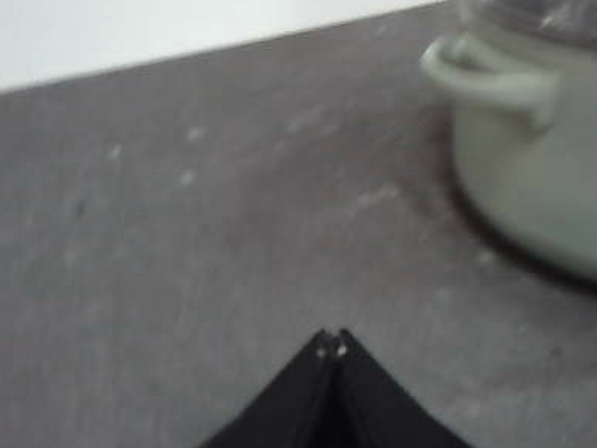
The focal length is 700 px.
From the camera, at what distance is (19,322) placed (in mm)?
396

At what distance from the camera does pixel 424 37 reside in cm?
69.3

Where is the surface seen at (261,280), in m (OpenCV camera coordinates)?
(-0.021, 0.032, 0.400)

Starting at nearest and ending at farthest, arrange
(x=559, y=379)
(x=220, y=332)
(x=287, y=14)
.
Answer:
(x=559, y=379) → (x=220, y=332) → (x=287, y=14)

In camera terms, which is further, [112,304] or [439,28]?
[439,28]

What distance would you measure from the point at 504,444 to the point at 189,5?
571 millimetres

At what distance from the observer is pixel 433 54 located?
335mm

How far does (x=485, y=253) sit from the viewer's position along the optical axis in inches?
15.45

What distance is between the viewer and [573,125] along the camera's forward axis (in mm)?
298

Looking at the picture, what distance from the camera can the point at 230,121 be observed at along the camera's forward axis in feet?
1.910

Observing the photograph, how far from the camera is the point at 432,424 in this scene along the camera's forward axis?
9.3 centimetres

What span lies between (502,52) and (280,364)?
0.599 ft

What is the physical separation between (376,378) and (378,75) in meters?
0.540

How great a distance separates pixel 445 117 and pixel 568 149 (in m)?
0.239

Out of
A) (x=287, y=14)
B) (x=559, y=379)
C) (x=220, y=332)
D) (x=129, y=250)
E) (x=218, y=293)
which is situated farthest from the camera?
(x=287, y=14)

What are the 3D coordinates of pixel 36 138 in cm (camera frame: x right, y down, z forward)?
(-22.0, -7.2, 59.9)

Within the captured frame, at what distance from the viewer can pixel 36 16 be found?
68.7 cm

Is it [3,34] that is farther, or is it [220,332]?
[3,34]

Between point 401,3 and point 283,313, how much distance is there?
52.4 cm

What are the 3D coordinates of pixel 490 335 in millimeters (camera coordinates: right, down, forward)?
(94, 55, 340)

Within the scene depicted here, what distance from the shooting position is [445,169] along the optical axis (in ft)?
1.560
